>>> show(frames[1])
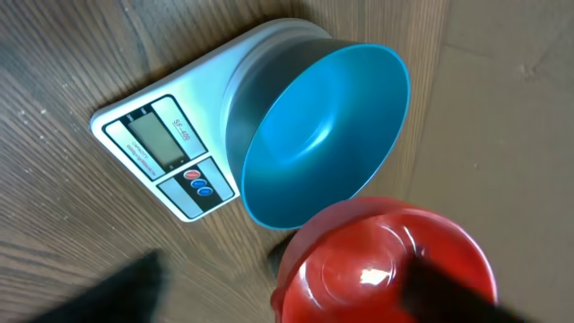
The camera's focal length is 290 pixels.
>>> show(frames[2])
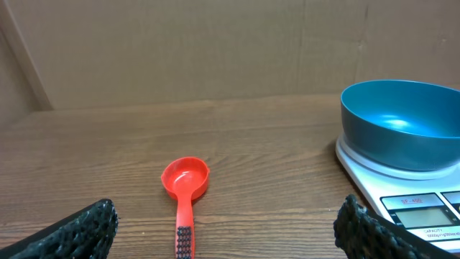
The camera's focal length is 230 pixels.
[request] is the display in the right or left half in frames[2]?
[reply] Right
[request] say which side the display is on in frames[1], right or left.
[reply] Left
